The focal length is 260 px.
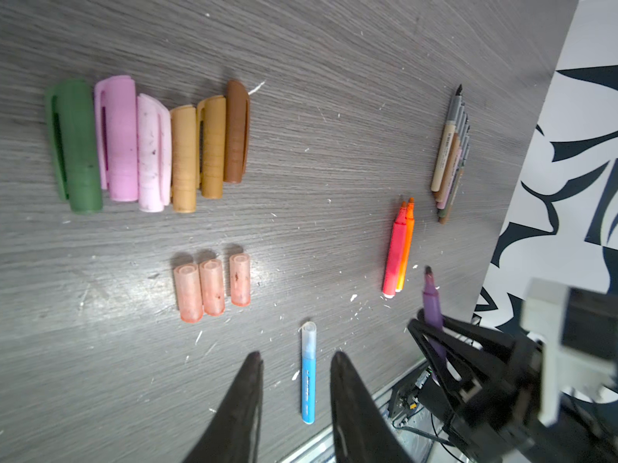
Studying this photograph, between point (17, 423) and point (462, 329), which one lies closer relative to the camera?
point (17, 423)

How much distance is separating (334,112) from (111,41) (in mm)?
156

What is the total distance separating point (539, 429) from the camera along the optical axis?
0.637 feet

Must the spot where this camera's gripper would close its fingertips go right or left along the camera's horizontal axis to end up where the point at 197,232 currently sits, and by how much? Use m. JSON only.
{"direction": "left", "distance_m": 0.071}

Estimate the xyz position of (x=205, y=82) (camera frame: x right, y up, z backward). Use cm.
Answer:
(-6.3, 8.4, -14.9)

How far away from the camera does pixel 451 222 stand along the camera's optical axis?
443 mm

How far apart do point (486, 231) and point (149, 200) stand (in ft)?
2.088

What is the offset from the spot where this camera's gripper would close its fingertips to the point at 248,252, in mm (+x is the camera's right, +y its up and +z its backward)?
(-42, 32, -108)

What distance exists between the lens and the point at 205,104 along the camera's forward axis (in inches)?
5.69

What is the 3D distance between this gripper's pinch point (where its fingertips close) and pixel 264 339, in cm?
15.9

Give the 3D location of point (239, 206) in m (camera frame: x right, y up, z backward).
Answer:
(-0.052, 0.018, -0.188)

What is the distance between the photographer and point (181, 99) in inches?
5.64

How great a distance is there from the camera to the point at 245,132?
167mm

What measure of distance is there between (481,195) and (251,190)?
1.546 ft

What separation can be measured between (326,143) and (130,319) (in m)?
0.191

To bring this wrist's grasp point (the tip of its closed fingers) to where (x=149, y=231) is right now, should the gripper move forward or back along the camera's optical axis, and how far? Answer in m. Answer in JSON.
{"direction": "forward", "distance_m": 0.056}

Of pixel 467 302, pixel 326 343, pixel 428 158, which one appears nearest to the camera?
pixel 326 343

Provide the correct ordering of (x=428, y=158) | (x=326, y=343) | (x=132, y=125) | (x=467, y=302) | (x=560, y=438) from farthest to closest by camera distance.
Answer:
(x=467, y=302) → (x=428, y=158) → (x=326, y=343) → (x=560, y=438) → (x=132, y=125)

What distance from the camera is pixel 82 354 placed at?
14.9 cm

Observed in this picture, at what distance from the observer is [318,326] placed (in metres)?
0.291

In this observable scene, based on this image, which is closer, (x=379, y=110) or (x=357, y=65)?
(x=357, y=65)

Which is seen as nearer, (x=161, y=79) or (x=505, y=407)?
(x=161, y=79)

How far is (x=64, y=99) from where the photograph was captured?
10.5cm

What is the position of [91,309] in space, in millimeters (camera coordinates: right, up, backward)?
(-128, -43, -145)

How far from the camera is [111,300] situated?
151 millimetres

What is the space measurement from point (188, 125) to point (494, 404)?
0.974 ft

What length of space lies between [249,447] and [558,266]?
798 mm
